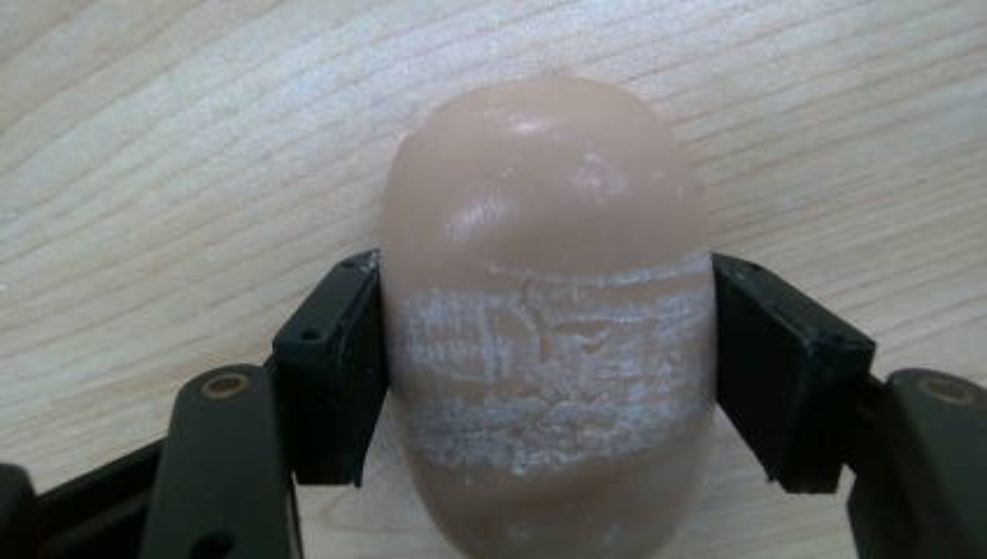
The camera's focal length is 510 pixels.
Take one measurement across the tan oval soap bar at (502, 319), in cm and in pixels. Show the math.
True span ≈ 5.0 cm
Edge pixels: (385, 319), (713, 319)
Apparent span = 713 - 385 = 328 px
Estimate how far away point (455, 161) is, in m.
0.073
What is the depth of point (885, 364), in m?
0.106
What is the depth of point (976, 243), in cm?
10.0
